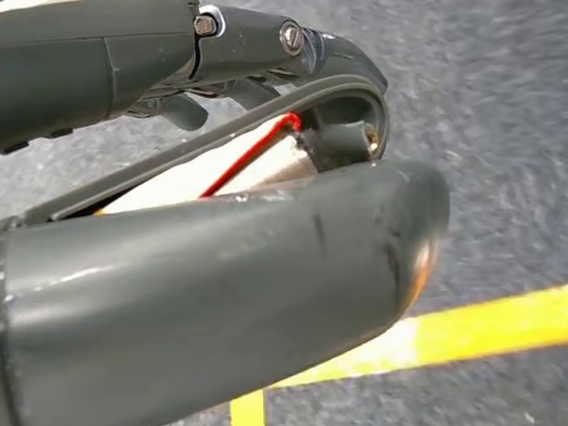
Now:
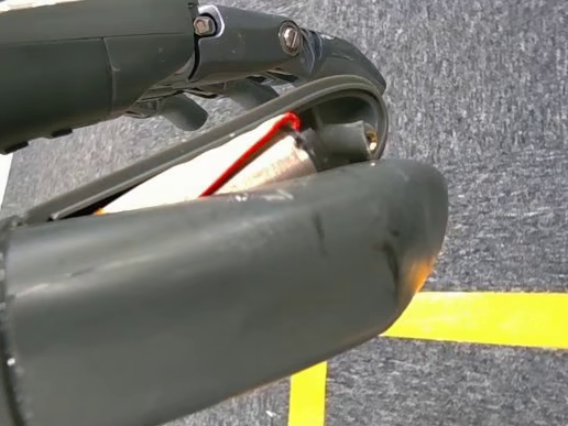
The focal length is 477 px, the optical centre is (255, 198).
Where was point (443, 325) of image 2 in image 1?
[357, 361]
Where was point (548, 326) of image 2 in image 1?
[438, 343]
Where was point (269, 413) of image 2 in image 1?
out of view
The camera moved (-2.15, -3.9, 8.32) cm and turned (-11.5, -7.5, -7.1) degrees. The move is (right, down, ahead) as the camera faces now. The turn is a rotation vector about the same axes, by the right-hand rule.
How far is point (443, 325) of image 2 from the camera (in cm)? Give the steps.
In image 1: (357, 361)
Lens distortion: small
Corrected for the turn = (357, 361) rotated by (11.5, 7.5, 7.1) degrees = (403, 278)
Disparity in y = 278 - 325 = -47 px
Pixels from centre = 278 - 198 = 80 px
Depth = (focal length × move down - pixels from centre × move ahead) / disparity = (477 × (-3.9) - 80 × 8.32) / (-47) = (-1860.3 - 665.6) / (-47) = -2525.9 / (-47) = 53.7 cm
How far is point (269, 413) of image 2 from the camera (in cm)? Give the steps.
In image 1: out of view, so can't triangulate
Estimated depth ≈ 65.3 cm
